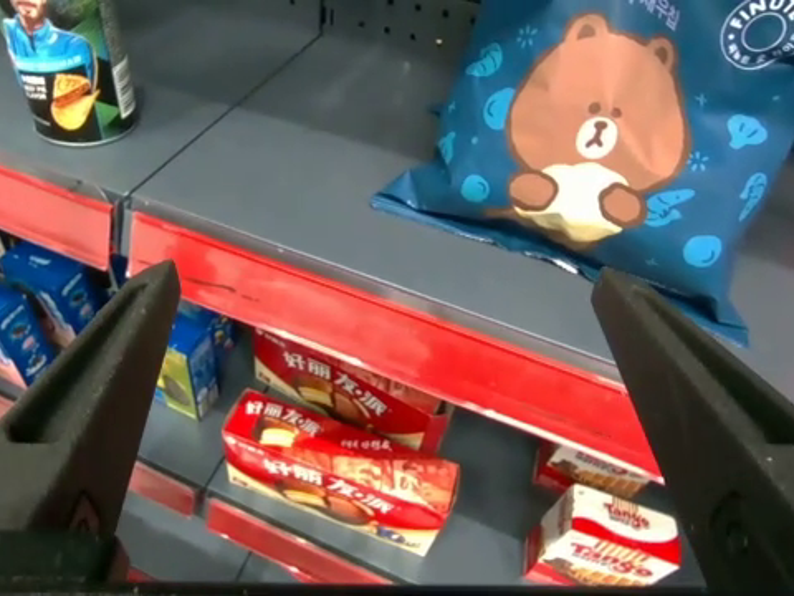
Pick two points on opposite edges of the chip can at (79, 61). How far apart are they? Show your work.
Real size ≈ 6.1 cm
Edges: (19, 79), (122, 50)
Size in the image = √((122 − 19)² + (79 − 50)²) = 107 px
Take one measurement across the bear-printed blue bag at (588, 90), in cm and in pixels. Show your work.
Real size ≈ 15.6 cm
Edges: (470, 46), (783, 162)
Size in the image = √((783 − 470)² + (162 − 46)²) = 334 px
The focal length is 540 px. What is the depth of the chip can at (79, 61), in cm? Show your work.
Depth = focal length × real size ÷ size in the image = 540 × 6.1 ÷ 107 = 30.8 cm
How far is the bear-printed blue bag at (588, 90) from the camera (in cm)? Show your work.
Depth = focal length × real size ÷ size in the image = 540 × 15.6 ÷ 334 = 25.2 cm
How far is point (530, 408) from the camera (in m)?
0.265
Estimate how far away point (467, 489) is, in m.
0.622
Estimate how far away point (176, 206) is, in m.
0.313
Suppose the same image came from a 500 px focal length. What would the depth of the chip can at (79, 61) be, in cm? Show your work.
Depth = focal length × real size ÷ size in the image = 500 × 6.1 ÷ 107 = 28.5 cm
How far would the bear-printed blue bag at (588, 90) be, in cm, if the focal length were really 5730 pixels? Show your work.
Depth = focal length × real size ÷ size in the image = 5730 × 15.6 ÷ 334 = 267.6 cm
